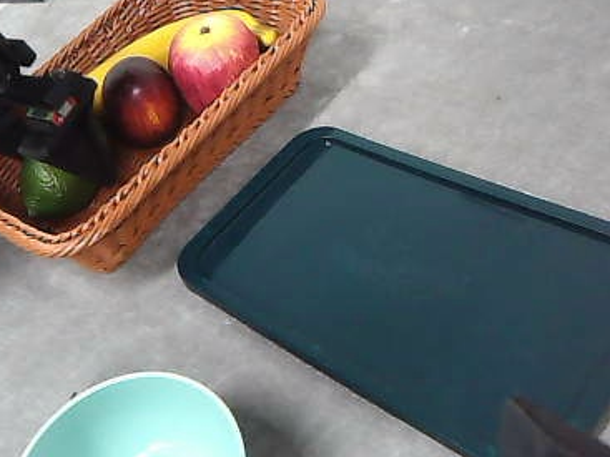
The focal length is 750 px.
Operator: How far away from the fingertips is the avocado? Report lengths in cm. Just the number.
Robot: 43.1
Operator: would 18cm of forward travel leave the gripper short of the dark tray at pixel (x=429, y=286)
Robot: yes
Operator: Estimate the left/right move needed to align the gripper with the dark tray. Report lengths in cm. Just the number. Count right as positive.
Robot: +11.8
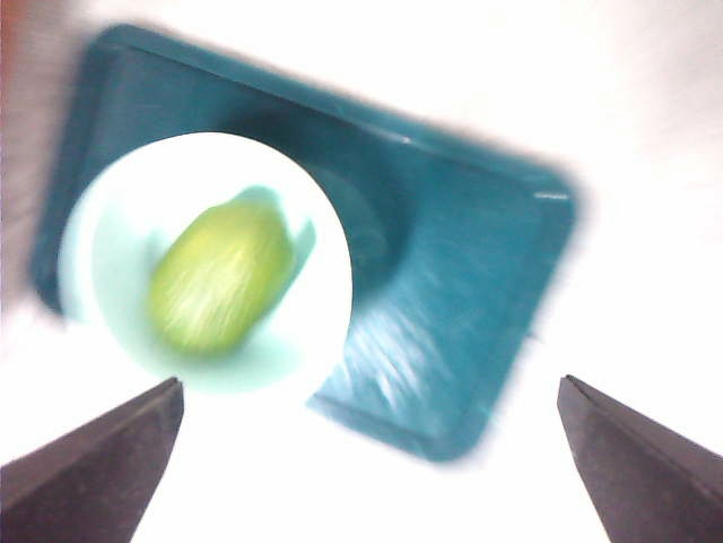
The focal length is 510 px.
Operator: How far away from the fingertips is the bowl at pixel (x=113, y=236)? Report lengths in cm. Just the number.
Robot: 15.9
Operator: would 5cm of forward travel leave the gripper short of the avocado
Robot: yes
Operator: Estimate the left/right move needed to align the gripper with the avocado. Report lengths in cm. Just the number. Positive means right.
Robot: -6.3
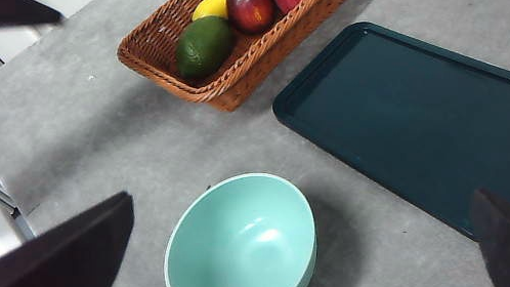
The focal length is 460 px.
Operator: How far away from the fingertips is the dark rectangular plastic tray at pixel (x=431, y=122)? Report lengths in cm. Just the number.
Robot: 33.3
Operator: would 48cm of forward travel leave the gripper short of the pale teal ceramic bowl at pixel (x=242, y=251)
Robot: no
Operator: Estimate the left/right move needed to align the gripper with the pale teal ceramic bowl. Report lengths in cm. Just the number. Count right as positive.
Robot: -5.2
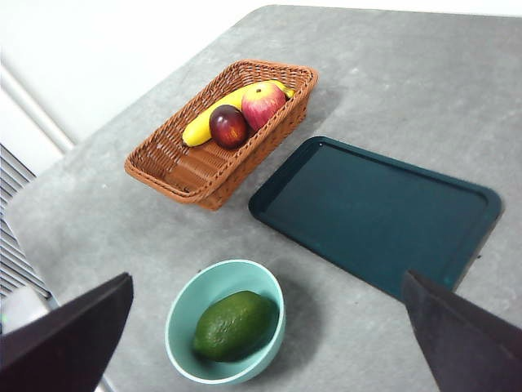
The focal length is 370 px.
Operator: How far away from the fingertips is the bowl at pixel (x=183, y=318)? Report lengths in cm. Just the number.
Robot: 28.6
